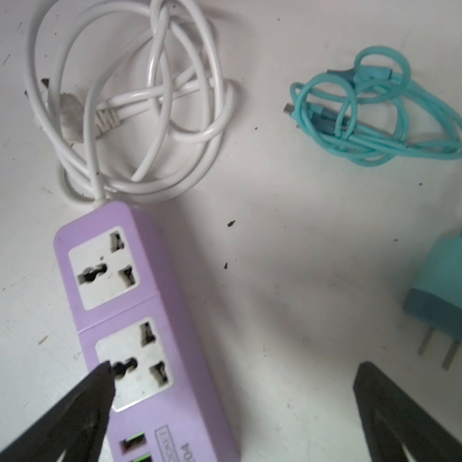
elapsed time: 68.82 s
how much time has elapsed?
68.82 s have elapsed.
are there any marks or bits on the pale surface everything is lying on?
yeah, it's dotted with small dark specks and bits of debris.
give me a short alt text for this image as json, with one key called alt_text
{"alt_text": "purple power strip, teal cable and teal charger on a whitish surface"}
would 2 centimeters of forward travel leave the gripper short of the purple power strip @ (128,320)
Yep.
With respect to the gripper, is the purple power strip @ (128,320) located on the left or on the right?
left
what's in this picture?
a purple power strip with a coiled white cord, a bundled teal cable and a teal plug adapter sit on a whitish surface, with two dark gripper fingers at the bottom edge.
